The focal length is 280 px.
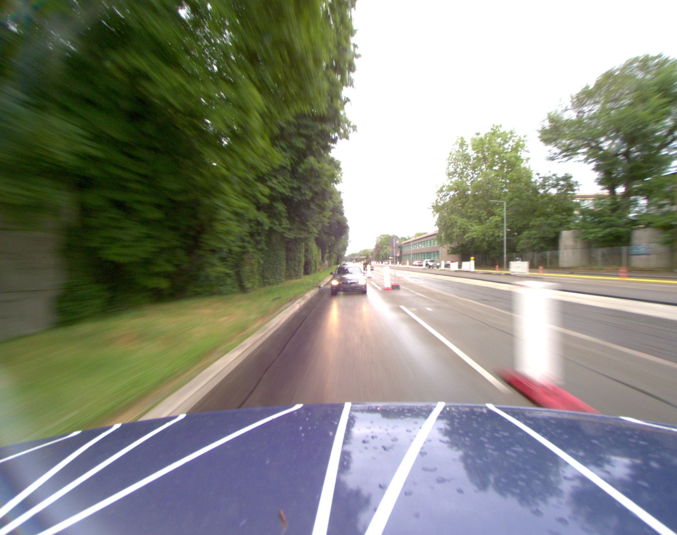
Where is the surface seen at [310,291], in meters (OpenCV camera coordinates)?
(-1.45, 1.20, 14.27)

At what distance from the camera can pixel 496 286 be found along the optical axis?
16463 millimetres

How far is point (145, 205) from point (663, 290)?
20.0 meters

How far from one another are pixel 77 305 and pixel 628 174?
41921mm

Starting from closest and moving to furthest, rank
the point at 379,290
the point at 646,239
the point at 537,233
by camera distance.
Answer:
the point at 379,290 → the point at 646,239 → the point at 537,233

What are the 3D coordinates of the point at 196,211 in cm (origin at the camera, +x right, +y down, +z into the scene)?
(-492, -195, 978)

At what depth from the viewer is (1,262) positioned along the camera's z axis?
683 centimetres

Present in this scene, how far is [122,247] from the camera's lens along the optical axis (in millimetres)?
7355

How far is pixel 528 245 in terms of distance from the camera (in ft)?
122

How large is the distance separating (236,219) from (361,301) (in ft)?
20.4

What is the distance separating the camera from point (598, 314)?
7.81 m

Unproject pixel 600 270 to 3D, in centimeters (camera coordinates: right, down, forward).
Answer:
(2762, 38, 2806)

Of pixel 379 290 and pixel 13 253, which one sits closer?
pixel 13 253

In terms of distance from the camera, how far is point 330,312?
9409 millimetres

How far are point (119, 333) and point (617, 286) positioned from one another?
2056 cm

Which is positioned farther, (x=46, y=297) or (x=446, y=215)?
(x=446, y=215)

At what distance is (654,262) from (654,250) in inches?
45.3

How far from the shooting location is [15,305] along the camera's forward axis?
6.98 m

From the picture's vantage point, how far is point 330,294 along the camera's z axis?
14538mm

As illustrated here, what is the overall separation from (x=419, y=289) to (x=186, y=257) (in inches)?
483

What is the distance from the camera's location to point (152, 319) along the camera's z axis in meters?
7.55

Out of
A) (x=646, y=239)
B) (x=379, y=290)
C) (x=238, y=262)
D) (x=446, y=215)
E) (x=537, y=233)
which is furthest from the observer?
(x=446, y=215)

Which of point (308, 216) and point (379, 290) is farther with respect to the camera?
point (308, 216)
